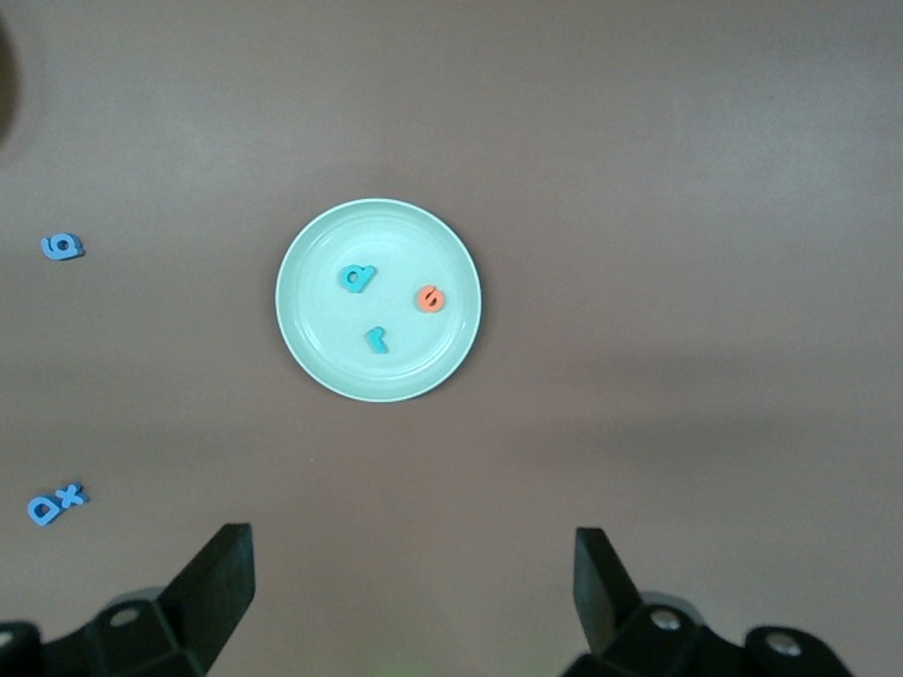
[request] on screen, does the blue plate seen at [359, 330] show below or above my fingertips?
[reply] Above.
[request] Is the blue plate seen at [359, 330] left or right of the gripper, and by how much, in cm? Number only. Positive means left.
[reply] +8.3
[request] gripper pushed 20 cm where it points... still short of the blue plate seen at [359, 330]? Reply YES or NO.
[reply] YES.
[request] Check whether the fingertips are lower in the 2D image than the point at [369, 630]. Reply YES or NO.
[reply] NO.
